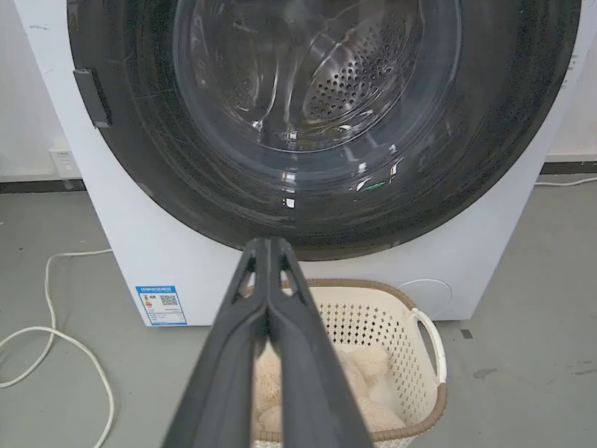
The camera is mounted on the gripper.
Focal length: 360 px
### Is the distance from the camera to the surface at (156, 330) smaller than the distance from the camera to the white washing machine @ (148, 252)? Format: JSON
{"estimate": false}

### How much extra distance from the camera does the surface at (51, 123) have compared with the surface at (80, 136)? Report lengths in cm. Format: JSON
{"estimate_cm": 54}

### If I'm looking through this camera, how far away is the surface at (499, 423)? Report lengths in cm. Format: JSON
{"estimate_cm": 55}

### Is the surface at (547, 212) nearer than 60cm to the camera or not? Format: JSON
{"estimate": false}

